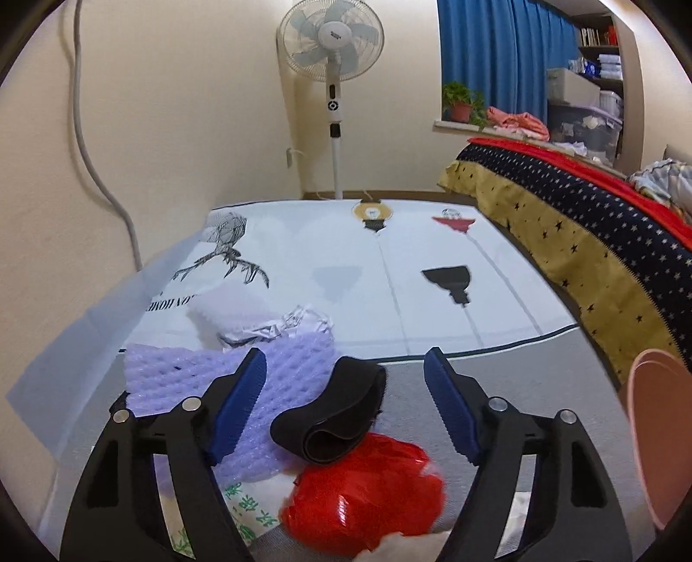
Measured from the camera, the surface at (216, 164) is 0.44 m away.
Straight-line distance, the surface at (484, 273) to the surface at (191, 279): 0.35 m.
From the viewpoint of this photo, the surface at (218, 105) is 0.41 m away.
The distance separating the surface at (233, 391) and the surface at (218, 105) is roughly 0.56 m.
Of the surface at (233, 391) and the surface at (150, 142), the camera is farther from the surface at (150, 142).
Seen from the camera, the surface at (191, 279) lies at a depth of 0.30 m.
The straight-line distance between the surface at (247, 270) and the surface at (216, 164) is 0.29 m.
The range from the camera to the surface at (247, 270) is 0.31 m.
